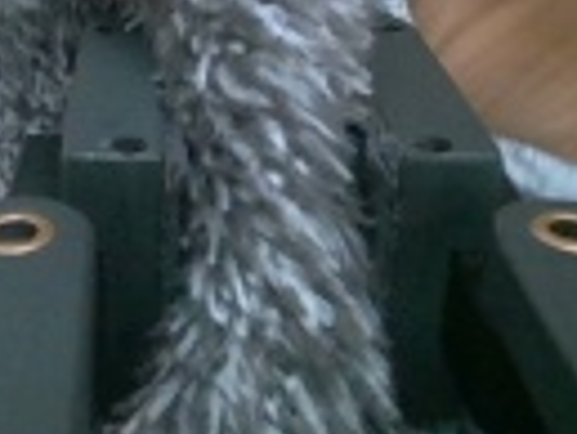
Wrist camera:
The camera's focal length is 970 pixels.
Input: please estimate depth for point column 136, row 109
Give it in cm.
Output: 8.8 cm
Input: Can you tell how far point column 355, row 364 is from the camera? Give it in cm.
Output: 8.4 cm
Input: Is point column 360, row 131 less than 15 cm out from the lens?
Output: Yes
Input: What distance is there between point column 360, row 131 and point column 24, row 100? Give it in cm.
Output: 4.6 cm
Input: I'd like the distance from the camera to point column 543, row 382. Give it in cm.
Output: 6.8 cm
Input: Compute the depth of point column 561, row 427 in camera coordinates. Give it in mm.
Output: 66 mm
